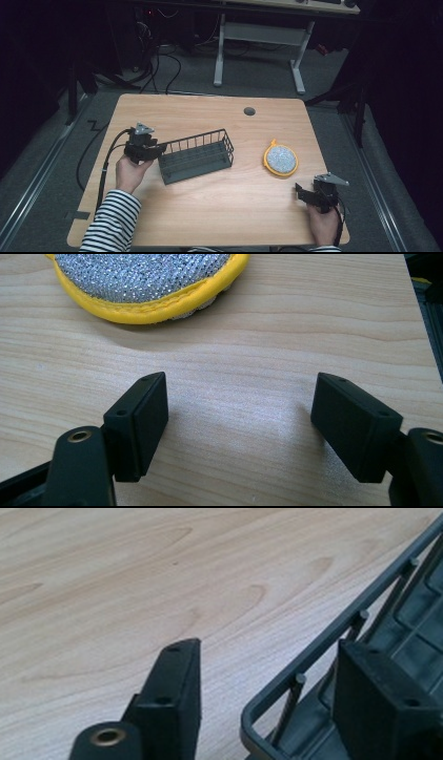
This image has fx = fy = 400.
Input: Using depth, how far is the point at column 388, row 529 from the point at column 412, row 749?
Output: 229 millimeters.
Input: Estimate the camera's range to the point at column 263, row 534.
Output: 263 millimeters.
Input: What distance separates the point at column 1, row 554 from the camera?
Output: 248 millimeters.
Input: Estimate how far from the lens the point at column 85, row 650 is.
Output: 214 millimeters.
Input: what is distance of the point at column 388, row 529 to the camera
Output: 269 millimeters.
